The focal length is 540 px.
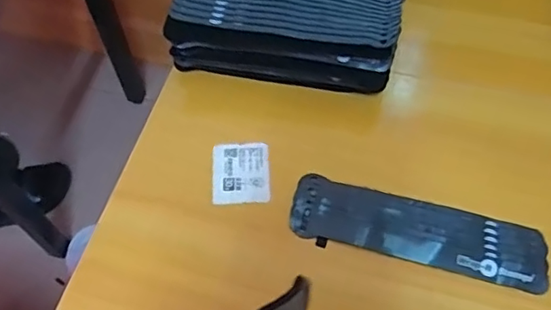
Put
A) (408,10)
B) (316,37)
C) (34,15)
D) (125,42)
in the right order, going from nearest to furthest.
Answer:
(316,37)
(408,10)
(125,42)
(34,15)

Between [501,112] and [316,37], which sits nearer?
[316,37]

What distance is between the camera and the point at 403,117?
1.857ft

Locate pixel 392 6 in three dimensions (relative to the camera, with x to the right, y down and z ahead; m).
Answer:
(0.104, -0.132, 0.480)

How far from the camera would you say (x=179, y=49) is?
1.665ft

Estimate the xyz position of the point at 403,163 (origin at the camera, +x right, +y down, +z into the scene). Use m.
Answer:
(0.127, 0.008, 0.543)

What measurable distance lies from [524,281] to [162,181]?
0.307 meters

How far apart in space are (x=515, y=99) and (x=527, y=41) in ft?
0.218

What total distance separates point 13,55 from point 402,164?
1.013 meters

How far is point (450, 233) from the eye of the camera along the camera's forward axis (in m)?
0.445

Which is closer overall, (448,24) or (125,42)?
(448,24)

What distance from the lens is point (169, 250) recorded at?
1.522 feet

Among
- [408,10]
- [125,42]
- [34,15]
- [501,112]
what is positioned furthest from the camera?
[34,15]

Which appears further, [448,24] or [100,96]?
[100,96]

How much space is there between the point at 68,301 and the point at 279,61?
10.77 inches

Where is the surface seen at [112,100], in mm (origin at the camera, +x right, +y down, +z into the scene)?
(-333, -112, 1093)

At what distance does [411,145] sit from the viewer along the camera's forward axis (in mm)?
552

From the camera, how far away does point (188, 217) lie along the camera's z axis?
1.569 feet

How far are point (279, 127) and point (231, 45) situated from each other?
103mm

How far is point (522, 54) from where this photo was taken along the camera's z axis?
54.8 cm

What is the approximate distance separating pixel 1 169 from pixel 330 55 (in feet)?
2.517

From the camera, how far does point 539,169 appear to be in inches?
19.83

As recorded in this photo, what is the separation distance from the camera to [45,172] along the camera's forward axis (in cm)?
108.5
